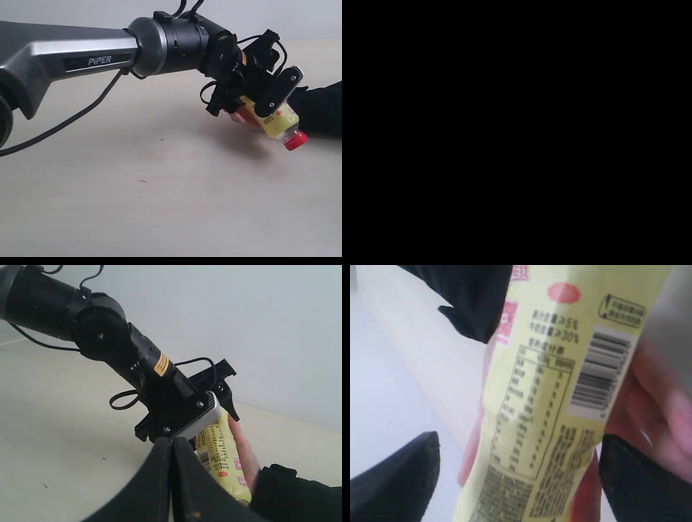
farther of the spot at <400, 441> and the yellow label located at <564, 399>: The spot at <400, 441>
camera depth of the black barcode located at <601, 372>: 8.4 cm
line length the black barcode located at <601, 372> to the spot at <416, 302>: 38.2 cm
